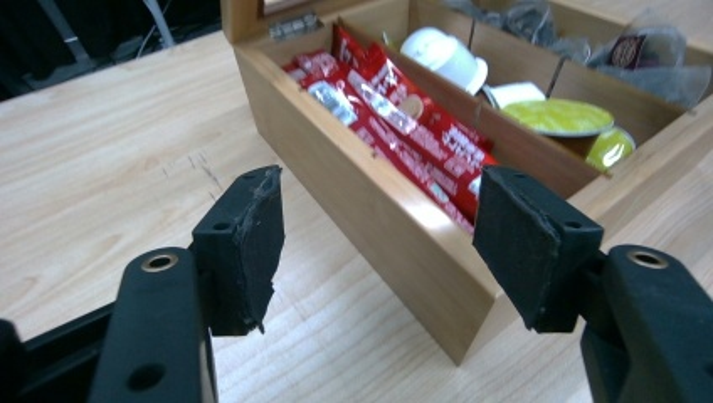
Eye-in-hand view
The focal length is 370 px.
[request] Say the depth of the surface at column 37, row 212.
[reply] 25.3 cm
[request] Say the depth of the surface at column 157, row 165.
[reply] 27.9 cm
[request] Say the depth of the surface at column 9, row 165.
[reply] 28.8 cm
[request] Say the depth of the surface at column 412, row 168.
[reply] 18.3 cm
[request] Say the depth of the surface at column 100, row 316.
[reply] 6.6 cm
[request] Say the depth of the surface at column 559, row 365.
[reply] 17.3 cm
